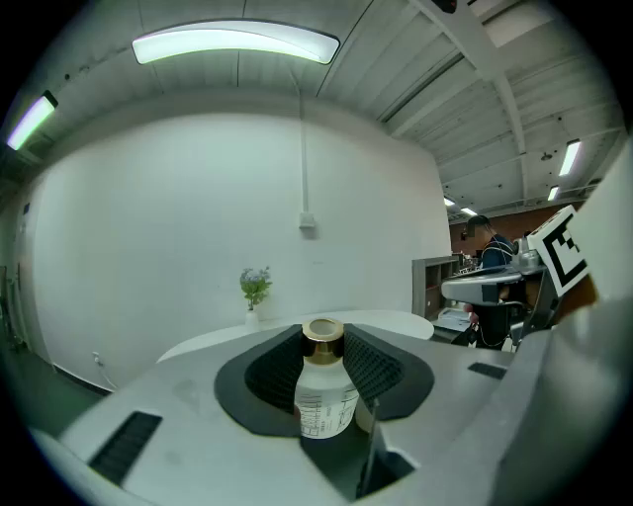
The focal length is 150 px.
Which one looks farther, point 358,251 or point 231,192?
point 358,251

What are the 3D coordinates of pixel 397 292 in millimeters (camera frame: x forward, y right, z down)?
(1106, 635, 319)

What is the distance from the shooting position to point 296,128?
0.902m

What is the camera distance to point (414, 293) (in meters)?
1.150

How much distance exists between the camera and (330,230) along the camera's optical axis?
3.090 ft

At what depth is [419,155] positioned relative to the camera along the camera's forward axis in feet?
4.620

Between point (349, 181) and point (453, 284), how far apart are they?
3.403 ft

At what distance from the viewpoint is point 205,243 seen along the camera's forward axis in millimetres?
692

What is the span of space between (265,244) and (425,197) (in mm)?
1630

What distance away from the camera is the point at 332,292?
0.923 metres

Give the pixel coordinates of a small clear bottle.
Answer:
[323, 388]

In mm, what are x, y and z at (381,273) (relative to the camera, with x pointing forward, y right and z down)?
(1060, 468, 154)

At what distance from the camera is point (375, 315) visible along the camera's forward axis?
768 millimetres

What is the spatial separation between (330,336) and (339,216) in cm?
92.9

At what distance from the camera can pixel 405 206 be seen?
3.939 feet

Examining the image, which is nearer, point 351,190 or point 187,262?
point 187,262

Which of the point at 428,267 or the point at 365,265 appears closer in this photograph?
the point at 365,265

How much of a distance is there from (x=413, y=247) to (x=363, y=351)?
55.13 inches
